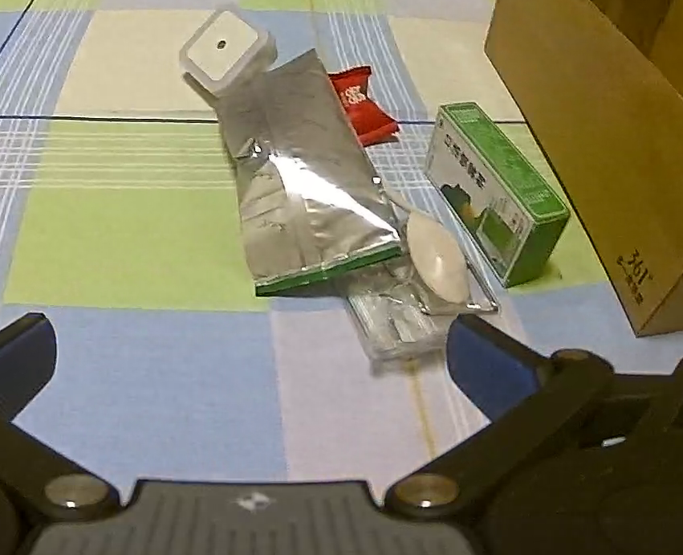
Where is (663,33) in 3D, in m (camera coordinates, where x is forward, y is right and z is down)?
(0.543, 0.360, -0.242)

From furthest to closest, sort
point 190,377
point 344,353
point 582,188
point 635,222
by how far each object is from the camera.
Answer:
point 582,188, point 635,222, point 344,353, point 190,377

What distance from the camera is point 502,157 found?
0.353 metres

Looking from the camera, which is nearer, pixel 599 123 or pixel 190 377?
pixel 190 377

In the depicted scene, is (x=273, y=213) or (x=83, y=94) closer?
(x=273, y=213)

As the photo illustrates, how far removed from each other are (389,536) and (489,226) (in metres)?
0.318

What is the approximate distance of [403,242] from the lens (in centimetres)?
31.9

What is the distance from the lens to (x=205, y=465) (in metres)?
0.257

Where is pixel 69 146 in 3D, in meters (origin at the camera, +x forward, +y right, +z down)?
(0.375, -0.186, -0.087)

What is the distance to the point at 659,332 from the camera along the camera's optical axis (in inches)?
13.75

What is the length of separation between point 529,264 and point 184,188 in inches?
8.67

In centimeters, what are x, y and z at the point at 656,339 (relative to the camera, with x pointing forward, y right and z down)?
(34.9, 20.4, 4.7)

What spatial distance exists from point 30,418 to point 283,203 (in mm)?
175

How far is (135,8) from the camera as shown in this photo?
507mm

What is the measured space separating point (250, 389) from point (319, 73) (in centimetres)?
22.0

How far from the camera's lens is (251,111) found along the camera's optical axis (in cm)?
36.9

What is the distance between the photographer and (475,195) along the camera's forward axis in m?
0.366

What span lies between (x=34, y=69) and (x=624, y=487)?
0.494 m

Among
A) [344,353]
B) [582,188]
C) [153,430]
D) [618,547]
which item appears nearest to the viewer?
[618,547]

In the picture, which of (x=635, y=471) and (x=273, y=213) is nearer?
(x=635, y=471)

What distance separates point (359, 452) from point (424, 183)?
0.679ft

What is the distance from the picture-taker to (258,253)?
0.328m

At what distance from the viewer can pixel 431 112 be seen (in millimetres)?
468
